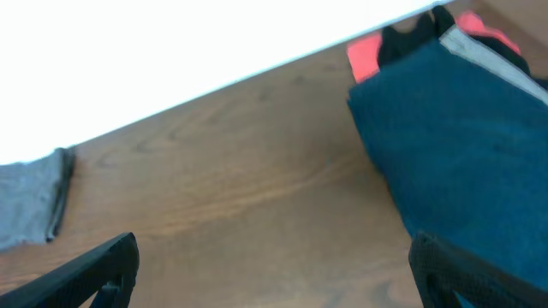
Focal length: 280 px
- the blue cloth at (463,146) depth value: 0.42 meters
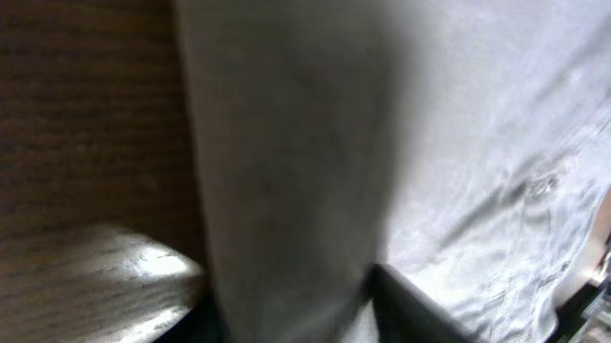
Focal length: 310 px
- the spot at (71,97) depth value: 0.05 meters
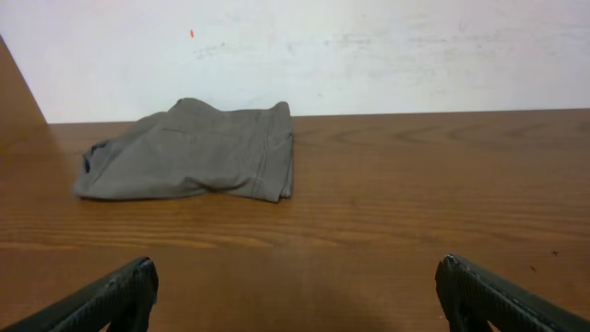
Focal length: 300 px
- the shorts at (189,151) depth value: 0.44 meters
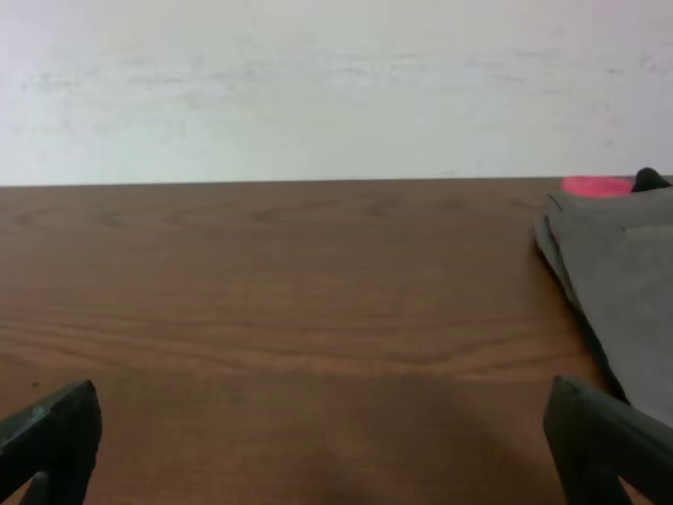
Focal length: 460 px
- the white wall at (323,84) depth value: 0.54 meters
